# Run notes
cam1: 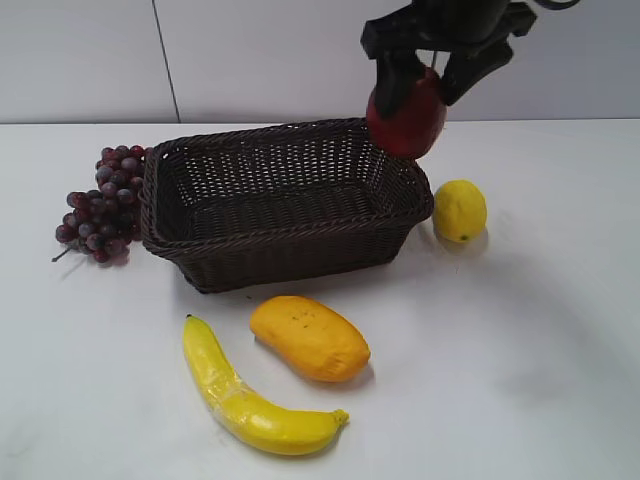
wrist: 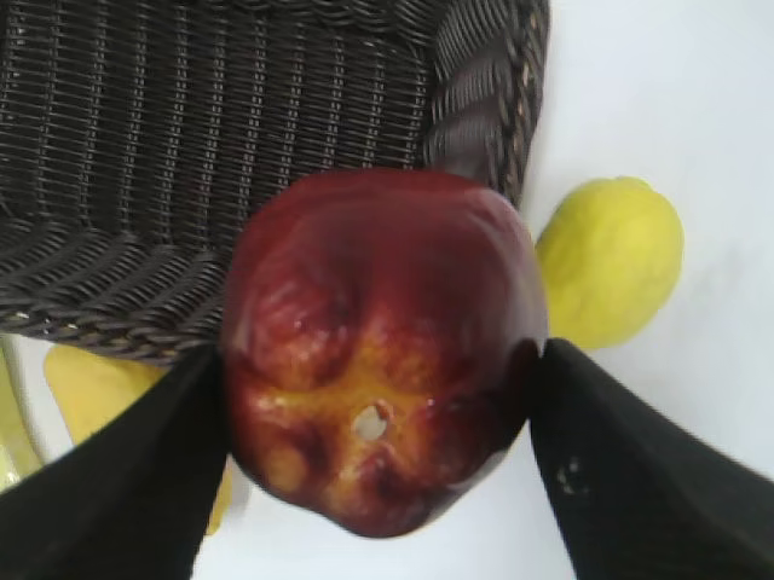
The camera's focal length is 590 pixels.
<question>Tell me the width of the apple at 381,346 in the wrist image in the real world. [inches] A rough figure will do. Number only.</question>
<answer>2</answer>
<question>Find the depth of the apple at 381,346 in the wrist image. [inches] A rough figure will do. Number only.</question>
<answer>4</answer>
